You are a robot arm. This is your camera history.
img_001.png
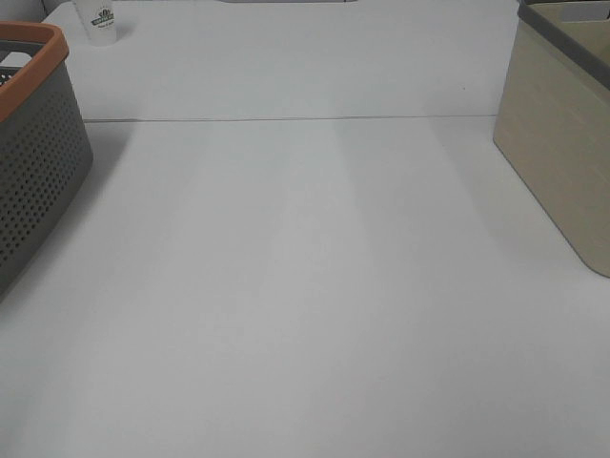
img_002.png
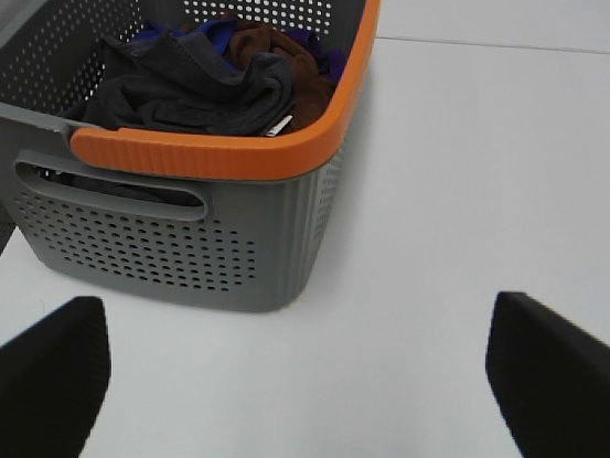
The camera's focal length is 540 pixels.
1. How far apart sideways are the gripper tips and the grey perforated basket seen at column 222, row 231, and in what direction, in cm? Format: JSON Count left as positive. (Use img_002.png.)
{"left_cm": 4.5}
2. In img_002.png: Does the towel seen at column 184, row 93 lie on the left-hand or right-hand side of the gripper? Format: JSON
{"estimate": "left"}
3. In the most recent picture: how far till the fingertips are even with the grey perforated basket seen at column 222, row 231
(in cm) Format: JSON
{"estimate_cm": 21.4}
